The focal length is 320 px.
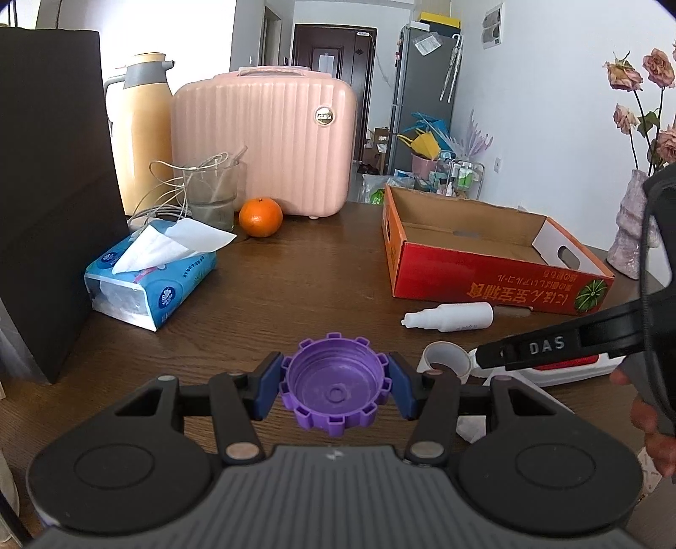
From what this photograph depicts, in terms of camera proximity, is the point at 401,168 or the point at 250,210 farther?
the point at 401,168

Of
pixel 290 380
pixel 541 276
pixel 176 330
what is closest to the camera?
pixel 290 380

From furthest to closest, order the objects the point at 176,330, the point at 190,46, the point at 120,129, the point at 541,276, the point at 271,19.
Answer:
the point at 271,19 > the point at 190,46 > the point at 120,129 > the point at 541,276 > the point at 176,330

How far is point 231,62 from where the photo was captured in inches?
81.02

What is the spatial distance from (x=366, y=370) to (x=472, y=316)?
0.647 feet

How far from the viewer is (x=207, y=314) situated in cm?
30.0

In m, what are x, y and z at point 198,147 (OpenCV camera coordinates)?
(-0.219, -0.214, 0.437)

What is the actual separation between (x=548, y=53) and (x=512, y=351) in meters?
1.70

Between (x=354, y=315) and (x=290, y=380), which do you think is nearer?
(x=290, y=380)

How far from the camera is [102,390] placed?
7.95 inches

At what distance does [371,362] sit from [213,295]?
23.8 cm

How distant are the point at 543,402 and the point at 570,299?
361mm

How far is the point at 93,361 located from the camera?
0.732 feet

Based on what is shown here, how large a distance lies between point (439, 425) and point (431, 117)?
2.84m

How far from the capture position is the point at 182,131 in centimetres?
42.0

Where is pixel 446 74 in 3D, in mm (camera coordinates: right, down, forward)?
(1023, -1919, 2350)

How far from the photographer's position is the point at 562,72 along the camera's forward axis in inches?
35.47

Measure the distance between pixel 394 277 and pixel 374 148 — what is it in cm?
396.5

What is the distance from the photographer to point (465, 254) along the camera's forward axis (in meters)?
0.31

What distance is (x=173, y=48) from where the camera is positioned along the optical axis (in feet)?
6.23

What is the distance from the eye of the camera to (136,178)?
0.47 metres

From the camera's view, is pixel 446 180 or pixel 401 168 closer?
pixel 446 180

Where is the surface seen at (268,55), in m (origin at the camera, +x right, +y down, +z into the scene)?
(-0.843, -2.793, 3.122)
